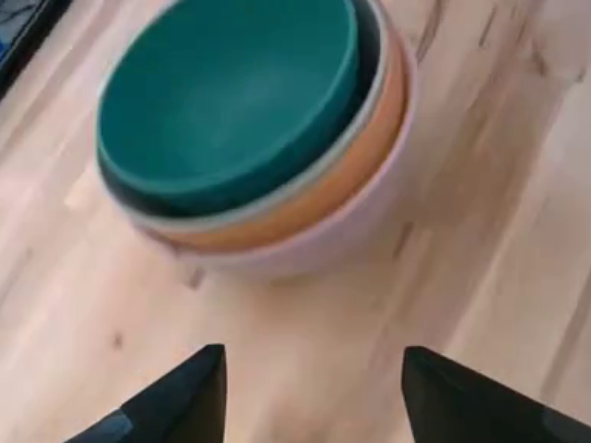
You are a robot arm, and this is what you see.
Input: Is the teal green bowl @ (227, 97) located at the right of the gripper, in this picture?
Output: No.
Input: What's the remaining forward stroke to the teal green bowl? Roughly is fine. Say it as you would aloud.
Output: Two hundred twelve millimetres.
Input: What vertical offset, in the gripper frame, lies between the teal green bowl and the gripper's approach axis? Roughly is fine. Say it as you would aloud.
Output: Fifty-eight millimetres up.
